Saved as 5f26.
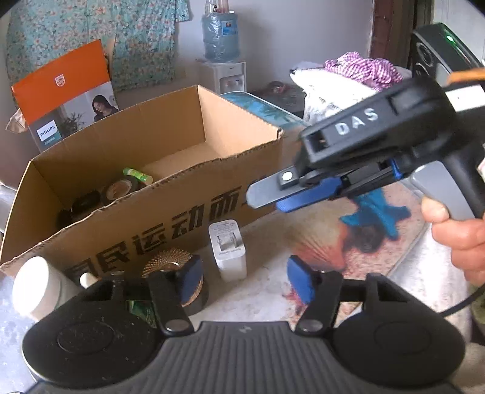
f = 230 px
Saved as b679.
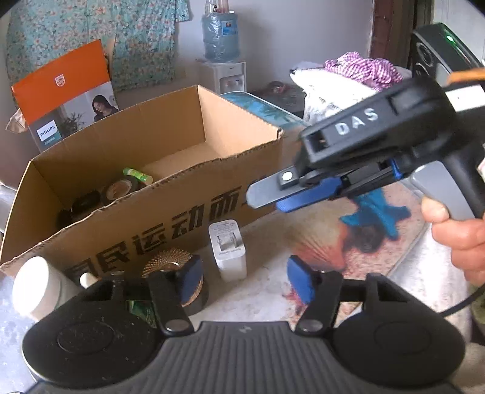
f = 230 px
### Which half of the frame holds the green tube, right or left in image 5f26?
left

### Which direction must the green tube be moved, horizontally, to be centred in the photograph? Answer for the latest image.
right

